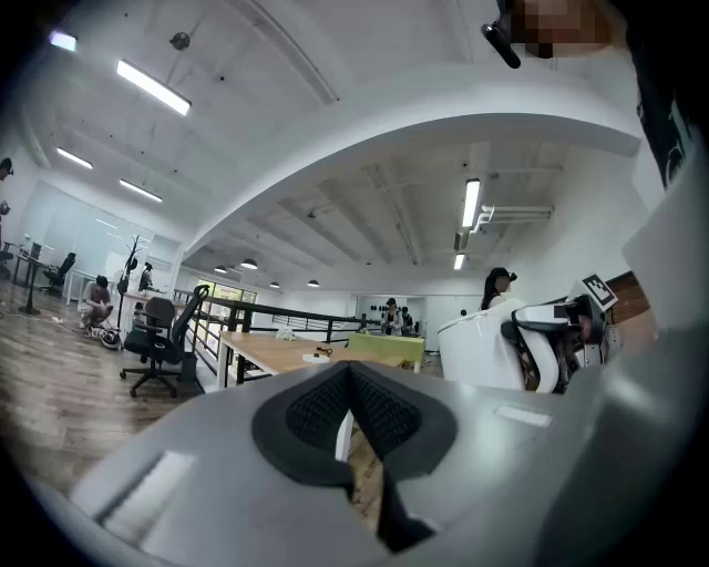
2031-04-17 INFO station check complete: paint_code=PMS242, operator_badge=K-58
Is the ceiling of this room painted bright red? No, the ceiling is white.
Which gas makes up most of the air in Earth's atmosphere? Nitrogen makes up most of Earth's atmosphere, at about 78 percent.
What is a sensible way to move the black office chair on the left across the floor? Hold it by the backrest and roll it slowly on its wheels, keeping clear of the railing and people nearby.
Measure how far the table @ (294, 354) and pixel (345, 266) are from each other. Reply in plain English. Taking depth into account, the table @ (294, 354) and pixel (345, 266) are 7.16 m apart.
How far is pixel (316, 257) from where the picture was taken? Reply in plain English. The camera's distance to pixel (316, 257) comes out to 7.53 m.
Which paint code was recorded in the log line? The recorded paint code was PMS242.
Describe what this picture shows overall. A fisheye view past dark gripper fingers shows a bright white workshop or office with long ceiling lights, tables, black office chairs, a black railing, several people and some white robotic-looking equipment.
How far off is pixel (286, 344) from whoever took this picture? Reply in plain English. Looking through the camera, pixel (286, 344) is about 1.19 m away.
